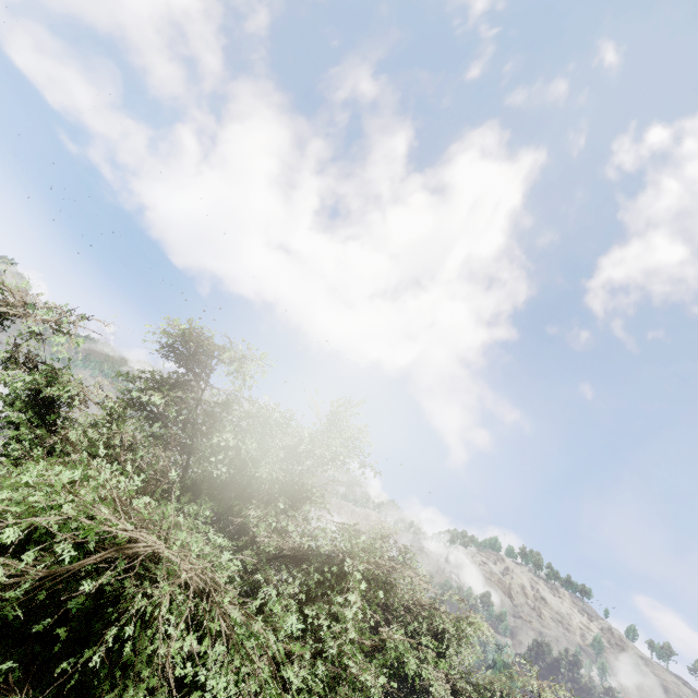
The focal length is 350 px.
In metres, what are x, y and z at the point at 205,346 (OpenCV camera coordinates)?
(-1.88, -0.04, 4.57)

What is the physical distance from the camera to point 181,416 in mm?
4574

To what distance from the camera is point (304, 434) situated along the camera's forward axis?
4973 millimetres

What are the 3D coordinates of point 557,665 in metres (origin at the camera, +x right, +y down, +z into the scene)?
(36.93, 56.03, 61.72)

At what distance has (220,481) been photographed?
15.0 feet

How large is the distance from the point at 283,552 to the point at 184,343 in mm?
3296

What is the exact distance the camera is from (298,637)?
471 centimetres

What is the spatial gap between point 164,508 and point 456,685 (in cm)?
936

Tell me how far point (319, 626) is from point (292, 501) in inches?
69.0

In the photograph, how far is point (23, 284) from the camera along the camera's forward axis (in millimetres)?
4164

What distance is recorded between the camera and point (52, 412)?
422 cm

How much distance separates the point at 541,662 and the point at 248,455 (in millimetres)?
89338

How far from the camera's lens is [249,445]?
454 cm

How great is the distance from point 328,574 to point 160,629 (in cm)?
302

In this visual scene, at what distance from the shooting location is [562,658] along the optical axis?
62125 mm

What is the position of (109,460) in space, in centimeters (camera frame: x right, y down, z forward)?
(-398, 186, 580)

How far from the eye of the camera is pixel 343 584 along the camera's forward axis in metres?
4.24

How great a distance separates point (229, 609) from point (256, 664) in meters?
0.35
